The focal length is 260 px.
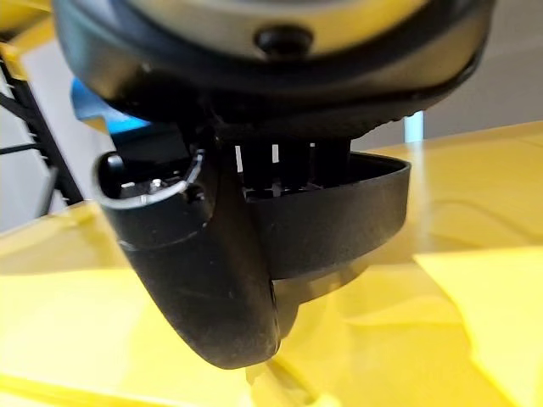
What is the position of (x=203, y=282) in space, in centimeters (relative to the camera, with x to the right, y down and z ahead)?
(-1.7, 1.8, 6.5)

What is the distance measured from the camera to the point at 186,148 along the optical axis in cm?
6.0

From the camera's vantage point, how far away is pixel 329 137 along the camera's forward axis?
7.4 cm

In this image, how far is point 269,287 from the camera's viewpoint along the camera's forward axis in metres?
0.08

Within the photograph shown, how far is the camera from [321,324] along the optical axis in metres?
0.11

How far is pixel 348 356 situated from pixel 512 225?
0.12 meters

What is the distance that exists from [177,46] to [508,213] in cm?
19.0

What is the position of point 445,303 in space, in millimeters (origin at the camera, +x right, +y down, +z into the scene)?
(71, 37, 103)

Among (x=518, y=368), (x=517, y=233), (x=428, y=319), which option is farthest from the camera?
(x=517, y=233)

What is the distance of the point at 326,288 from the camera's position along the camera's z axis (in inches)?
5.00

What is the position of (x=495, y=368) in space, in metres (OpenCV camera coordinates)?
(0.068, 0.048, 0.076)

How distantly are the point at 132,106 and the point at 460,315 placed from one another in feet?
0.41

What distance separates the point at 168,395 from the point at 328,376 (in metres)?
0.06

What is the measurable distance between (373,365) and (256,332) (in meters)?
0.05

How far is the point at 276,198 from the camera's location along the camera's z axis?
0.240 ft

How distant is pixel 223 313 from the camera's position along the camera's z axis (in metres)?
0.07

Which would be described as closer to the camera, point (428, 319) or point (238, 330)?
point (238, 330)

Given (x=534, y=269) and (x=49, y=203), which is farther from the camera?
(x=49, y=203)

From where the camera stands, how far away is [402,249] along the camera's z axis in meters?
0.14

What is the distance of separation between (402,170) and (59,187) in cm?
83.4

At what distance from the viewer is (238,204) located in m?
0.07

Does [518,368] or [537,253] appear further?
[537,253]

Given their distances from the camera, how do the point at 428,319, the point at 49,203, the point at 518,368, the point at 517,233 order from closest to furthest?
the point at 518,368
the point at 428,319
the point at 517,233
the point at 49,203
